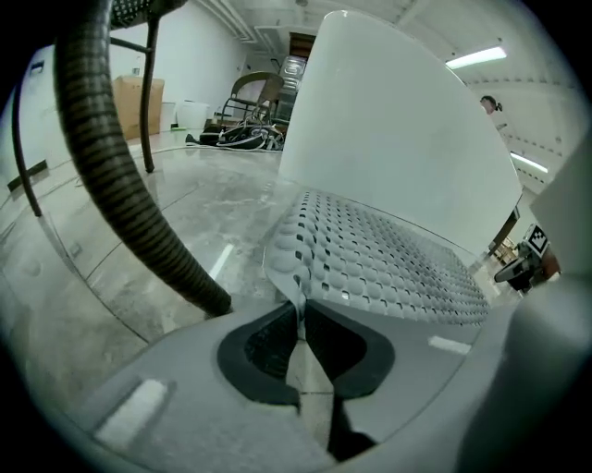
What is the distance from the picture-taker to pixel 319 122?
1.068ft

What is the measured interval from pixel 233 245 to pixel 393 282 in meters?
0.228

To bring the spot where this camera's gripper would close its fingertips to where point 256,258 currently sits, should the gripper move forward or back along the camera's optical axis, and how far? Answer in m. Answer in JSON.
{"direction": "forward", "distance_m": 0.054}

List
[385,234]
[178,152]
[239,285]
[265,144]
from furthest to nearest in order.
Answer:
[265,144] → [178,152] → [385,234] → [239,285]

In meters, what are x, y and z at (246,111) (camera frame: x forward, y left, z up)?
(1.315, 0.628, 1.484)

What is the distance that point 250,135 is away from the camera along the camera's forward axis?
26.45 inches

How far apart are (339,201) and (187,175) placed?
410mm

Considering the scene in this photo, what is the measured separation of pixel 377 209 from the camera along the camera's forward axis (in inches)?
17.77

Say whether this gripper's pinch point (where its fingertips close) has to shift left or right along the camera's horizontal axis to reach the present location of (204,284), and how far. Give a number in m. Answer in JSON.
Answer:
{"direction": "left", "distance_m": 0.068}

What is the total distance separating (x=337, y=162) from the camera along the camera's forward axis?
15.08 inches

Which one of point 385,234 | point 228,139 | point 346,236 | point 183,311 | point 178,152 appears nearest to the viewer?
point 183,311

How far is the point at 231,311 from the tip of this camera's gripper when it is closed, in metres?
0.071

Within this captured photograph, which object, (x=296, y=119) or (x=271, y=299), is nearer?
(x=271, y=299)

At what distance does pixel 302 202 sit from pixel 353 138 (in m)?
0.259

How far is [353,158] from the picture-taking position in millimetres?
372

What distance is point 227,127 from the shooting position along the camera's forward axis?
607 millimetres

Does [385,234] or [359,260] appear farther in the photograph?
[385,234]

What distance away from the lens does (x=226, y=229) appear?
18.6 centimetres

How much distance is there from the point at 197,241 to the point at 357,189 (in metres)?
0.443

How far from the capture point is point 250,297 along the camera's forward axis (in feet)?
0.410

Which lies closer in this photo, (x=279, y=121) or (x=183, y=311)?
(x=183, y=311)

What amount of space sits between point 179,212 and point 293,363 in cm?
24.8

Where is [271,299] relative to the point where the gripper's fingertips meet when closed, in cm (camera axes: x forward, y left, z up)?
(2.4, 3.5, -1.5)

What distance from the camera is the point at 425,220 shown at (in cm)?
45.7

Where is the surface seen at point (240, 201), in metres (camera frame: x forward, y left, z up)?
(0.255, 0.111, 0.061)

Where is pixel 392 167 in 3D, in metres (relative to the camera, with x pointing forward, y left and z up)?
(0.370, -0.298, 0.209)

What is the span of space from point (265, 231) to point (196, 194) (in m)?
0.170
